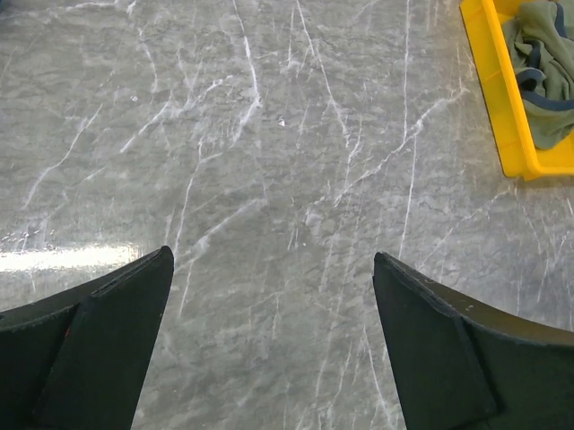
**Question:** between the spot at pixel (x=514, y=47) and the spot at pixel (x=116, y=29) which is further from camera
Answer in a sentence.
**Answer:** Measured from the camera, the farther of the spot at pixel (x=514, y=47) and the spot at pixel (x=116, y=29) is the spot at pixel (x=514, y=47).

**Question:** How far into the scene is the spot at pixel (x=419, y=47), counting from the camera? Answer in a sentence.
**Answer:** From where the picture was taken, the spot at pixel (x=419, y=47) is about 0.587m away.

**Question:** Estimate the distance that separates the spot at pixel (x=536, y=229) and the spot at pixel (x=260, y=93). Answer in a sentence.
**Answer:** Measured in 3D, the distance from the spot at pixel (x=536, y=229) to the spot at pixel (x=260, y=93) is 0.517m.

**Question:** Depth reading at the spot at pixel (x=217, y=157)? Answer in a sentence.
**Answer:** The z-distance from the camera to the spot at pixel (x=217, y=157) is 0.412m.

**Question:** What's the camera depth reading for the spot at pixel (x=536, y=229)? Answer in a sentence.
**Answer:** The spot at pixel (x=536, y=229) is at a depth of 0.595m.

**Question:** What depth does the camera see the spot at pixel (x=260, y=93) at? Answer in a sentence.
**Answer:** The camera depth at the spot at pixel (x=260, y=93) is 0.453m.

